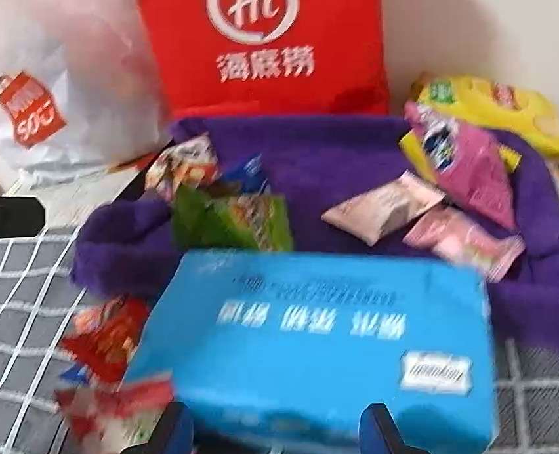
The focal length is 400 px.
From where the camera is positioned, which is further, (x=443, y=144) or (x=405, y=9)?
(x=405, y=9)

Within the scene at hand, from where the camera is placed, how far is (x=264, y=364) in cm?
15.2

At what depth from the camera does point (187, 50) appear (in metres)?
0.379

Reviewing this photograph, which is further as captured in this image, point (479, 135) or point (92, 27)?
point (92, 27)

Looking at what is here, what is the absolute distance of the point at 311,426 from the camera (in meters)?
0.137

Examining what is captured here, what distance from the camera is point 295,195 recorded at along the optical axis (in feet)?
1.092

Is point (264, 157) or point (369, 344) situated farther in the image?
point (264, 157)

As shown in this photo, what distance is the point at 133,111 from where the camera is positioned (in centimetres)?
42.8

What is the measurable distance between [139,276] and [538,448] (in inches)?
10.11

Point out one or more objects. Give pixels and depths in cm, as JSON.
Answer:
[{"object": "blue box", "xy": [321, 342], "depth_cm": 15.3}, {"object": "yellow chip bag", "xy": [498, 116], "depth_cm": 35.1}, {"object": "green packet", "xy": [243, 221], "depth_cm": 24.8}, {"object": "white plastic bag", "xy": [33, 73], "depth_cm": 35.7}, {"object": "small blue packet", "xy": [249, 175], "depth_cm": 28.4}, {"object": "magenta bag", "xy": [466, 159], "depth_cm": 25.9}]

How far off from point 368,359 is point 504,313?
0.100 m

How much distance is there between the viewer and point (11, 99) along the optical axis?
388mm

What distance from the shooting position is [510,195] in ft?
0.860

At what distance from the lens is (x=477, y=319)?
15.1 centimetres

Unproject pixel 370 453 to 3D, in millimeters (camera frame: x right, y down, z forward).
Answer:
(25, 61, 96)

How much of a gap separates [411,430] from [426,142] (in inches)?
8.32

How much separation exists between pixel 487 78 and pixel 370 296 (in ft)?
1.306

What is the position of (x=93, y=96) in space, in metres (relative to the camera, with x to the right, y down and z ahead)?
(-0.197, -0.150, 0.391)
